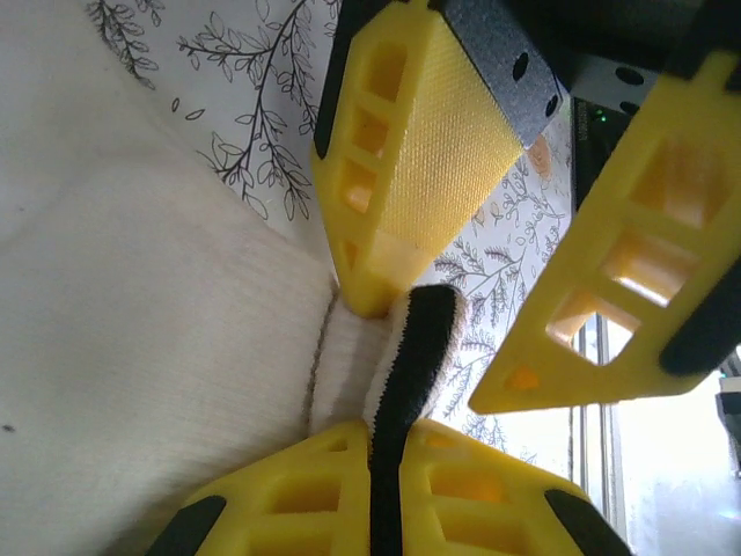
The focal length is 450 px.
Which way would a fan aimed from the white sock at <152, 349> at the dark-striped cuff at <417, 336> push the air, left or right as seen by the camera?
right
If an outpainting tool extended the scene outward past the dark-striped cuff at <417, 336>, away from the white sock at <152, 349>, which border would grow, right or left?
right
